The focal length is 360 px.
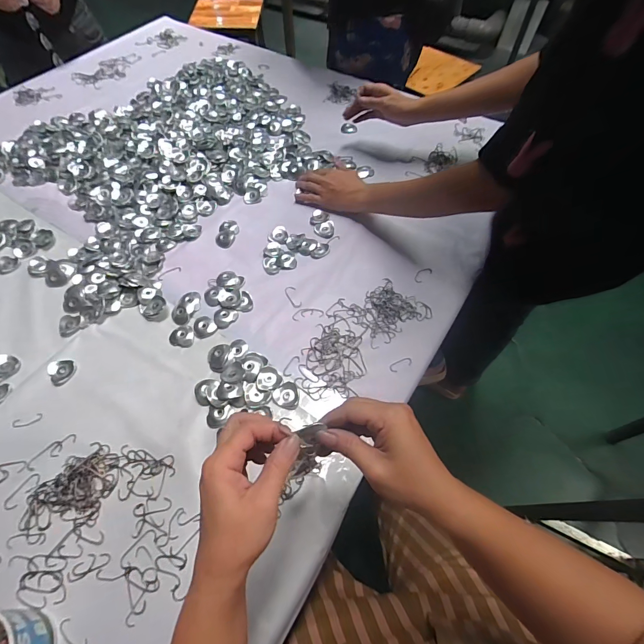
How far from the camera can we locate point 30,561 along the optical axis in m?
0.406

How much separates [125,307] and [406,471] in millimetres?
495

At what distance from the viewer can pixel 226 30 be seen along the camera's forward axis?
1544 mm

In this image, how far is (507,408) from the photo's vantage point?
4.494ft

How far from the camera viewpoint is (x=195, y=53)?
39.59 inches

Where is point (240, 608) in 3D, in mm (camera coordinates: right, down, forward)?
(-61, 214, 272)

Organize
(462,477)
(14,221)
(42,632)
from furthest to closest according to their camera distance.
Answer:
(462,477) > (14,221) > (42,632)

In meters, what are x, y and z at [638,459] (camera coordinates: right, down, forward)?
(0.957, 0.418, 1.099)

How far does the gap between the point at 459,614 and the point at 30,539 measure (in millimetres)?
512

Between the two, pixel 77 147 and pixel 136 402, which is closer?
pixel 136 402

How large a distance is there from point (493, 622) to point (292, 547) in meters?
0.252

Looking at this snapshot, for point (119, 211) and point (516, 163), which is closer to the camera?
point (516, 163)

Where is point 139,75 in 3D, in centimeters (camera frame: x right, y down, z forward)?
(-47.4, -64.2, 94.6)

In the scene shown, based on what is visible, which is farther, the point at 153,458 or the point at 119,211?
the point at 119,211

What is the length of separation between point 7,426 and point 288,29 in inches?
63.74

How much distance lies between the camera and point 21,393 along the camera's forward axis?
50.6 centimetres

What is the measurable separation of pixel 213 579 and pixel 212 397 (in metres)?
0.256

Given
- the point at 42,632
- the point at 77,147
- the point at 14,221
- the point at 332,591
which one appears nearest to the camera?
the point at 42,632

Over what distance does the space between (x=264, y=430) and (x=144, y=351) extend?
1.062 feet

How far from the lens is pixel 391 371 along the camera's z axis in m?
0.519

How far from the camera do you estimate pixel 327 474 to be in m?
0.451

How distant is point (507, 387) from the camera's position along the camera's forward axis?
1.359 metres

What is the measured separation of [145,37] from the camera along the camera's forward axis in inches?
41.67
